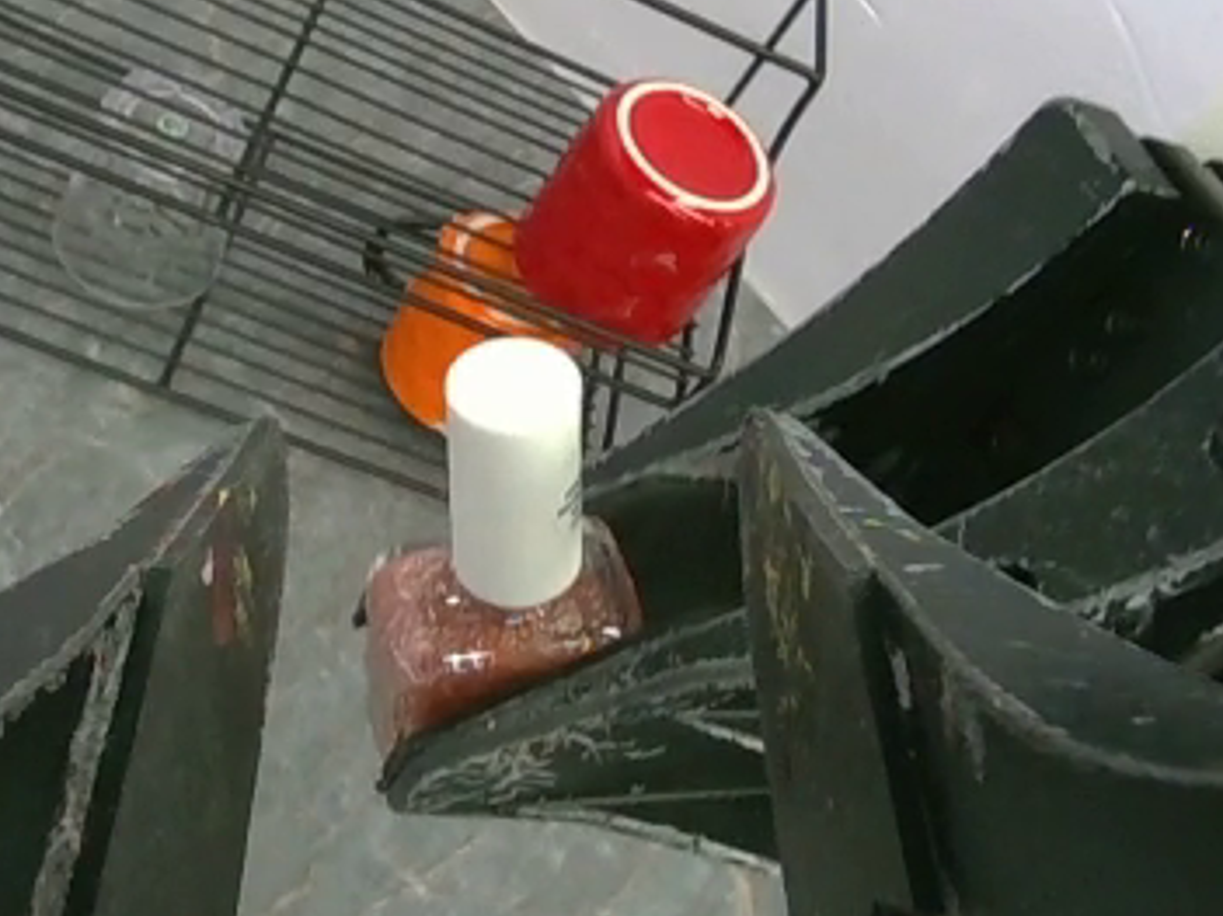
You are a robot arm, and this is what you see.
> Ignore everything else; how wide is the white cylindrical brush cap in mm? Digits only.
15
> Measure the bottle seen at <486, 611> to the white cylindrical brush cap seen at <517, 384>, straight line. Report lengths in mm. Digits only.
36
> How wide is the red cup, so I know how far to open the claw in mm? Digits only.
81
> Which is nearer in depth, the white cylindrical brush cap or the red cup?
white cylindrical brush cap
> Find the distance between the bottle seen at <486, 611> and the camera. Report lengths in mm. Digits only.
171
